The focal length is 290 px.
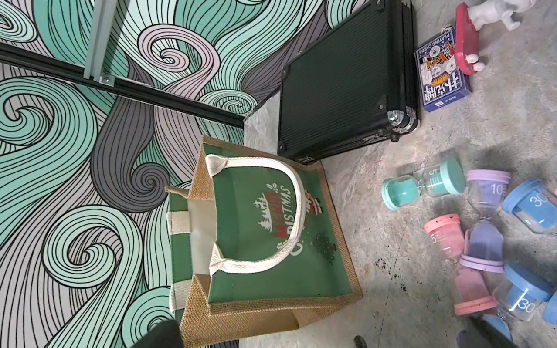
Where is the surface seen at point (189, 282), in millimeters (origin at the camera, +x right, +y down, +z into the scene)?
(-132, 155, 469)

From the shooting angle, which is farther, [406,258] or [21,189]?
[21,189]

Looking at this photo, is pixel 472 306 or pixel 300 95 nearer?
pixel 472 306

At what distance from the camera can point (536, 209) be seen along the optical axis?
26.6 cm

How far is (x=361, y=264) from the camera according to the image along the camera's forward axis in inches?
18.25

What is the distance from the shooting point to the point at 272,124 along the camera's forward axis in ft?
2.50

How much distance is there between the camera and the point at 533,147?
0.29 metres

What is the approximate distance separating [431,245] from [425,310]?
7.8 cm

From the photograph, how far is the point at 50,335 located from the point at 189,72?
1.969 ft

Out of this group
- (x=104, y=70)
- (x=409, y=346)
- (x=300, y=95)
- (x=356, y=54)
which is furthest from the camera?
(x=104, y=70)

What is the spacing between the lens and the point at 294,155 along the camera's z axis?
0.57m

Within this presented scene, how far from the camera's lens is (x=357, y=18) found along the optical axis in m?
0.47

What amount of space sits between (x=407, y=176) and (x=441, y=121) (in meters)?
0.09

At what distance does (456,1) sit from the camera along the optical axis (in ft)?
1.28

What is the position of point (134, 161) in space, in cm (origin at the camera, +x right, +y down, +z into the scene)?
(-36.1, -3.1, 79.8)

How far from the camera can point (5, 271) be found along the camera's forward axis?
2.039 ft

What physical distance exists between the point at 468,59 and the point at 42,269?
828 millimetres

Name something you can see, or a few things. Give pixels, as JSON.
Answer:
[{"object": "canvas bag", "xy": [273, 247]}]
